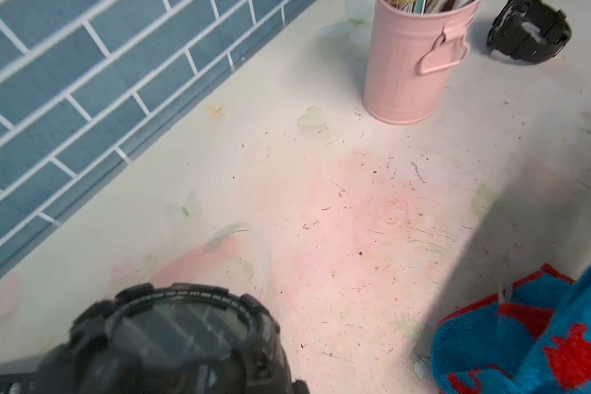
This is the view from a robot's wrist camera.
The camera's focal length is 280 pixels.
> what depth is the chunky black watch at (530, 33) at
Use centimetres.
Maybe 32.1 cm.
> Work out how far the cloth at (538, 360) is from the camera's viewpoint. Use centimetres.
Approximately 16.4 cm.
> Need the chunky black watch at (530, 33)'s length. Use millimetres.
Estimated 82 mm.
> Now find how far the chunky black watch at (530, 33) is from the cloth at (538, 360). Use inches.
Looks like 13.9 in.
